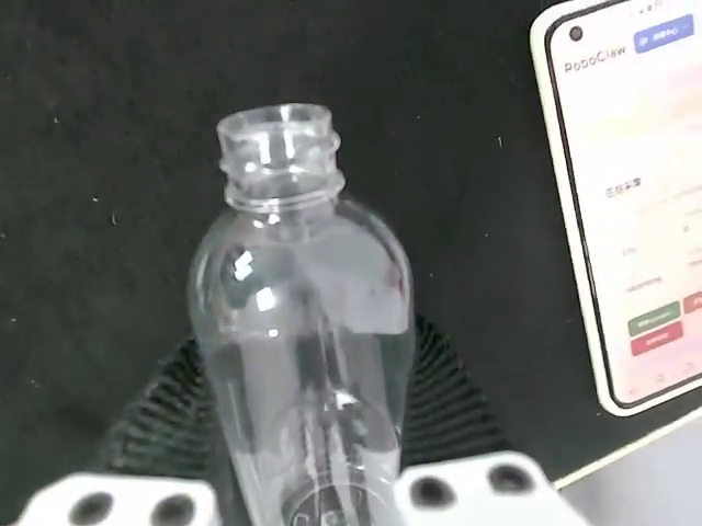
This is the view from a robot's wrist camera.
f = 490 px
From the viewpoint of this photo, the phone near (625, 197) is 0.189m away.
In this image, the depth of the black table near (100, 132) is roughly 0.155m.
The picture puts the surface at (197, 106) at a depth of 0.158m.
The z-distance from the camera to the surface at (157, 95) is 0.156m.
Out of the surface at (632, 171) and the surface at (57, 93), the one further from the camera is the surface at (632, 171).
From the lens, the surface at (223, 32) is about 0.156m away.
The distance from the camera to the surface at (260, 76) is 0.160m.
